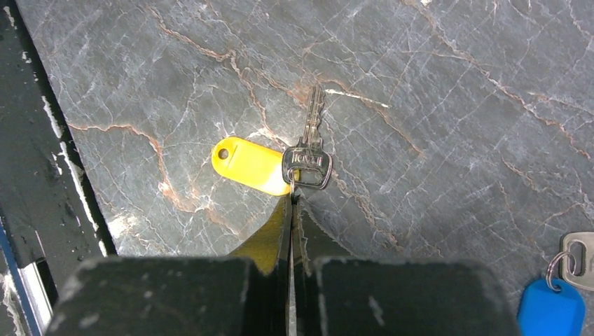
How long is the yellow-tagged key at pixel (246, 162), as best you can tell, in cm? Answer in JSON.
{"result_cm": 4.1}
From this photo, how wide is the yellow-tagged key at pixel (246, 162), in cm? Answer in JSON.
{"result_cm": 2.2}
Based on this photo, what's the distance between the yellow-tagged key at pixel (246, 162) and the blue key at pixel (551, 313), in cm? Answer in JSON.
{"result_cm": 15.4}
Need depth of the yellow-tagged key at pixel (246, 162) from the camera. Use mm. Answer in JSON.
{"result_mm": 159}
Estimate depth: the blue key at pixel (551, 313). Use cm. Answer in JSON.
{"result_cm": 13.0}
